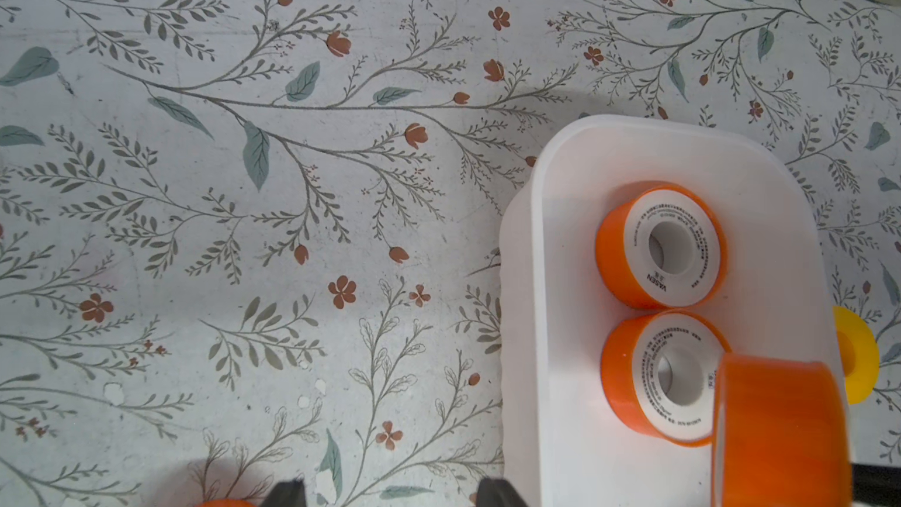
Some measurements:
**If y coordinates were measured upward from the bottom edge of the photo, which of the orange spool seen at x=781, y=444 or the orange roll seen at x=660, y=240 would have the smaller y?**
The orange spool.

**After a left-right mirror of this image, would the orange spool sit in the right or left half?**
Left.

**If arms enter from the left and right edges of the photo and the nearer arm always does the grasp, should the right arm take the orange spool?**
Yes.

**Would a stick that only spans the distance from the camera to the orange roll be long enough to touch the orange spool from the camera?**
Yes.

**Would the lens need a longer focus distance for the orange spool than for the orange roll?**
No.

